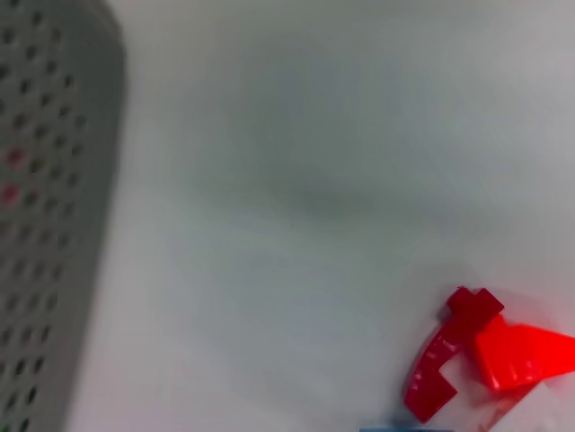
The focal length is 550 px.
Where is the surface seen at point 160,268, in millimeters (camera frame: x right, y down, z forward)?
(-47, 19, 213)

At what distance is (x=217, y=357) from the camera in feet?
0.67

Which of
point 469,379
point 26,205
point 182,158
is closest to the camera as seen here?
point 26,205

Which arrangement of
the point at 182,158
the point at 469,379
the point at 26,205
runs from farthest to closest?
the point at 182,158 → the point at 469,379 → the point at 26,205

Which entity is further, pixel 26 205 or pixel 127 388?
pixel 127 388

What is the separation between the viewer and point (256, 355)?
0.20m

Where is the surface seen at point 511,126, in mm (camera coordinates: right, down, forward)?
(84, -34, 201)

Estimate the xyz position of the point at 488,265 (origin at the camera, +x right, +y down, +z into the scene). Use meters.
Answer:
(0.073, 0.016, 0.196)

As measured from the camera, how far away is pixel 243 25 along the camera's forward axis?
0.729 ft

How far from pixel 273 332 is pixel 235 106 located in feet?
0.29

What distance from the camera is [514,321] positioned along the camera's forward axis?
192 mm

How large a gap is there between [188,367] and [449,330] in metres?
0.10

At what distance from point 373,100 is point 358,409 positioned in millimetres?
114

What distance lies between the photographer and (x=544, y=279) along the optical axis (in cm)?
19.3

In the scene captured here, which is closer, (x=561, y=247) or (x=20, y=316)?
(x=20, y=316)

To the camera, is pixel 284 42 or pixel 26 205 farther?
pixel 284 42

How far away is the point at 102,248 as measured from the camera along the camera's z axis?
212 mm

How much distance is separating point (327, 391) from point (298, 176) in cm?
8.0

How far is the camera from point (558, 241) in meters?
0.19

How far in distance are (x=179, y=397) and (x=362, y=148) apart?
0.12 m

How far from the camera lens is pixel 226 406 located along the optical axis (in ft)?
0.66

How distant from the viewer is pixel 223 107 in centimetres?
21.9

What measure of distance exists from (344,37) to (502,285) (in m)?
0.11
